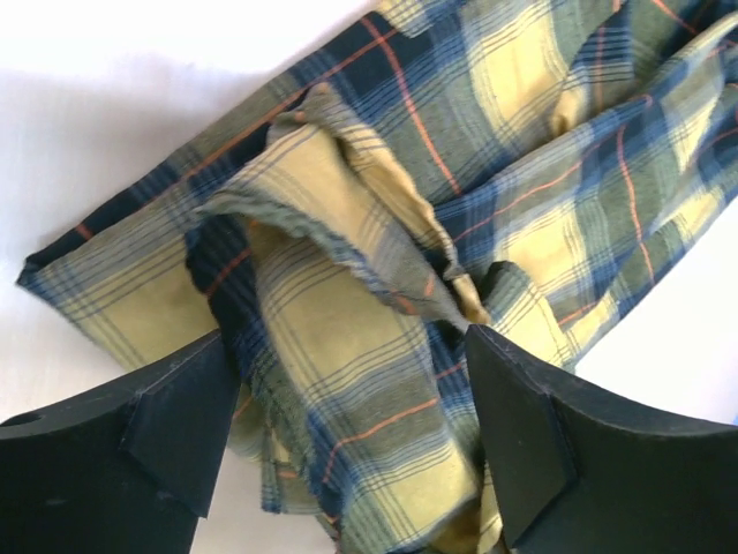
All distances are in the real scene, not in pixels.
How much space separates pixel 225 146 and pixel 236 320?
0.218 ft

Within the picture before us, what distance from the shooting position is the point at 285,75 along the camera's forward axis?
0.177 meters

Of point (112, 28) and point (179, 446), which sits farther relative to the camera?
point (112, 28)

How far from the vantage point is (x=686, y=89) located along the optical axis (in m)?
0.264

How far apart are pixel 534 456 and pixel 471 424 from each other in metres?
0.135

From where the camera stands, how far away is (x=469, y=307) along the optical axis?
0.191 m

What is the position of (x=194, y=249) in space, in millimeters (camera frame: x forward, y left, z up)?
(158, 62, 12)

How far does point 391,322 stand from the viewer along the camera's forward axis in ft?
0.578

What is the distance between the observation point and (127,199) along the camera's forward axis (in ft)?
0.544

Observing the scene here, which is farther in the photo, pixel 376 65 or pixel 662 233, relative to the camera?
pixel 662 233

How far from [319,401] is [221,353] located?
0.060 metres

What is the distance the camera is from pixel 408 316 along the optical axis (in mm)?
178

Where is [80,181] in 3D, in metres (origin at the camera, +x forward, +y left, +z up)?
(0.161, 0.105, 0.037)

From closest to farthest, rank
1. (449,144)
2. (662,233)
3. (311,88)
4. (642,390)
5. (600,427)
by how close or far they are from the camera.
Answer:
(600,427)
(311,88)
(449,144)
(662,233)
(642,390)

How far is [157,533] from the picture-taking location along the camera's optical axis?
0.293ft

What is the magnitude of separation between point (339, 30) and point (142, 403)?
166 mm

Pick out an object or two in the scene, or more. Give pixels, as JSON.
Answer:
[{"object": "raised ridge", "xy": [346, 248]}]

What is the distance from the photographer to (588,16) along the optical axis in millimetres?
232
